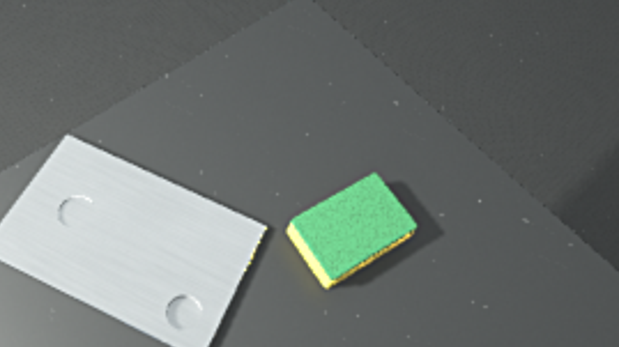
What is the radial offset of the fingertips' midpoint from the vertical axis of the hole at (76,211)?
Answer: 0.231 meters
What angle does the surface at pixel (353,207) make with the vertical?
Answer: 90°
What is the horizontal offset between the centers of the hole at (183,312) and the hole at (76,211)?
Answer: 0.128 meters
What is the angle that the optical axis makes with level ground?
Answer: 61°
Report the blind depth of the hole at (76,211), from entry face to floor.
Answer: 0.003 meters
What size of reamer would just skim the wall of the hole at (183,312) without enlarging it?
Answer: 0.028 meters
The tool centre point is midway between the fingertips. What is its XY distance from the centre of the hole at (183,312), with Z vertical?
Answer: 0.116 meters
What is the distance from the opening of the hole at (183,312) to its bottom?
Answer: 0.007 meters
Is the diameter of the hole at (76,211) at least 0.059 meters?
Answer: no
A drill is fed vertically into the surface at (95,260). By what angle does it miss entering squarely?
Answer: 0°
